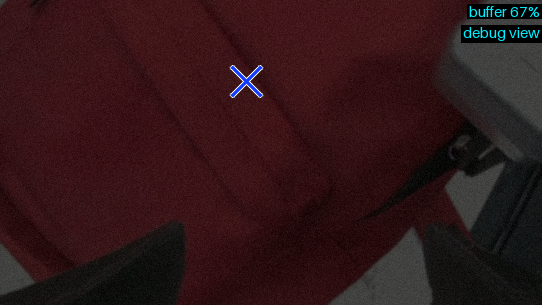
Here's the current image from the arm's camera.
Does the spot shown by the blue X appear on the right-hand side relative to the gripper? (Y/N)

N

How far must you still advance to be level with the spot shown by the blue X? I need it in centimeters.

about 13.0 centimetres

